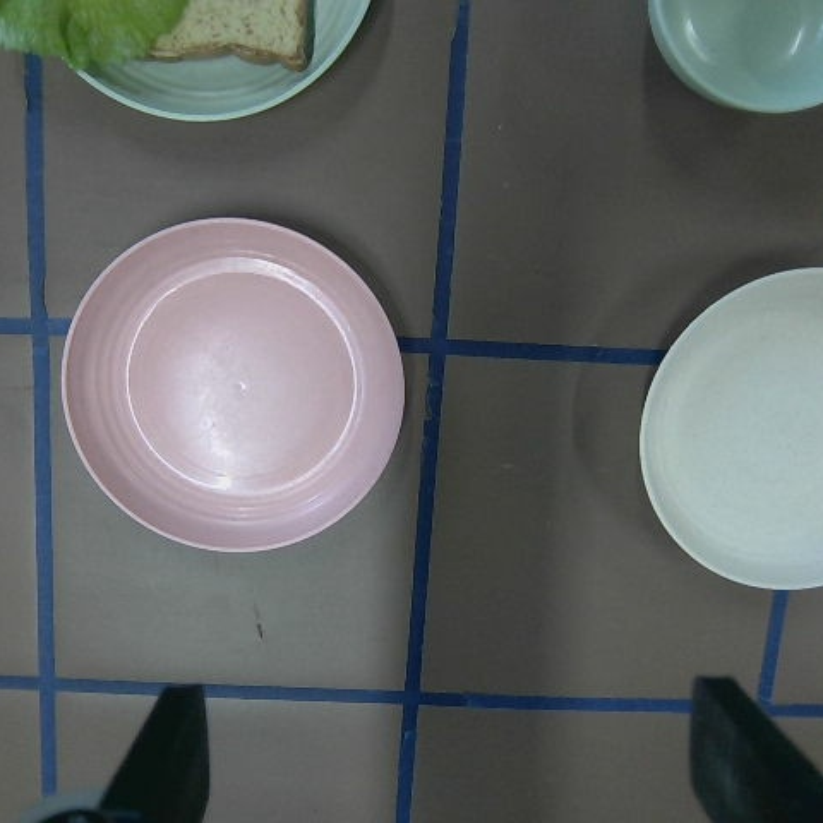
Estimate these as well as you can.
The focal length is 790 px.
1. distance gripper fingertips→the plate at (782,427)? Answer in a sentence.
It measures 42.1 centimeters.
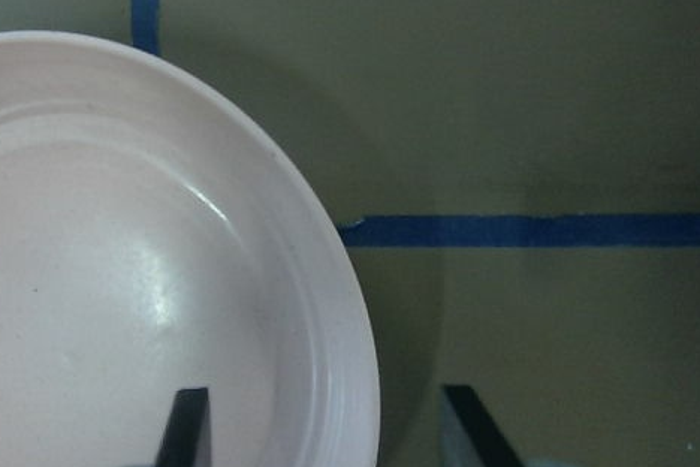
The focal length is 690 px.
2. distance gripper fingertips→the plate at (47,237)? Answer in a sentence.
It measures 12.4 centimeters.
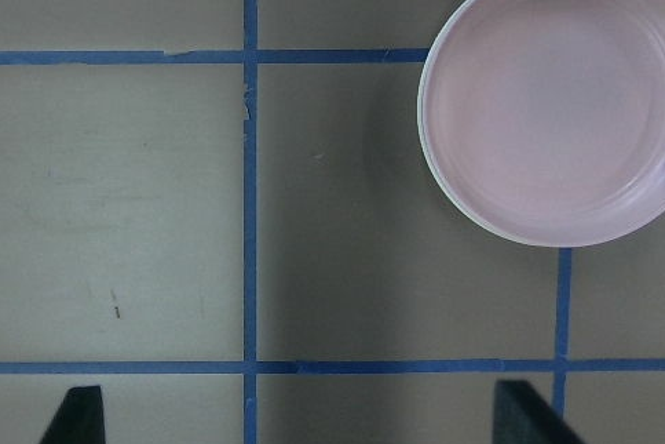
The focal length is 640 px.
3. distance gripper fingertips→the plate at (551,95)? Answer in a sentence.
It measures 39.2 centimeters.
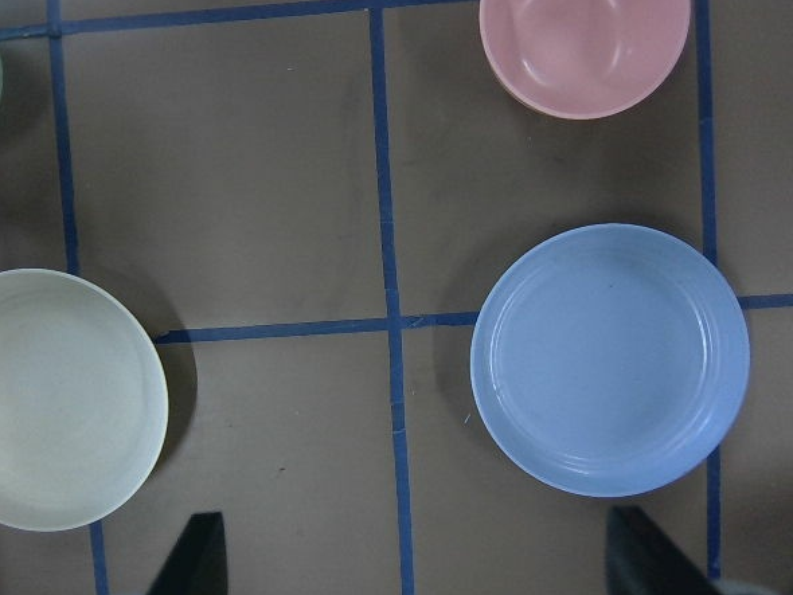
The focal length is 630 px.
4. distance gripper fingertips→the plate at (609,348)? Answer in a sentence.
It measures 35.8 centimeters.
